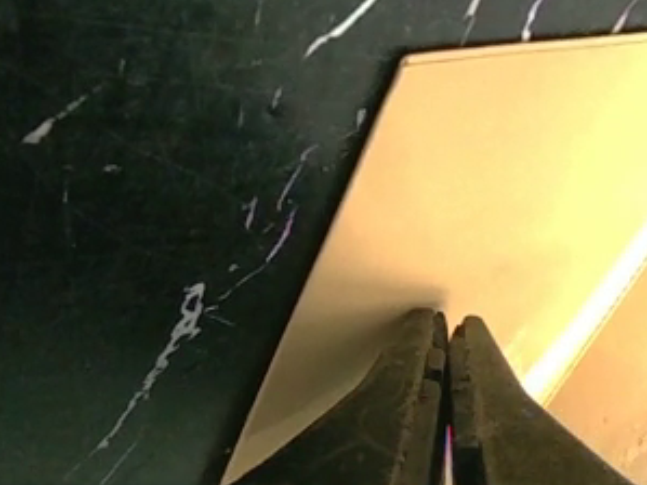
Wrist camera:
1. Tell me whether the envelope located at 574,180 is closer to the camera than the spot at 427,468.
nope
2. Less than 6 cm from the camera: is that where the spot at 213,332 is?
nope
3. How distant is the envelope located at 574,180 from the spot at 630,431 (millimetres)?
~88 mm
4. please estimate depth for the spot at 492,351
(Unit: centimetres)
~11.8 cm
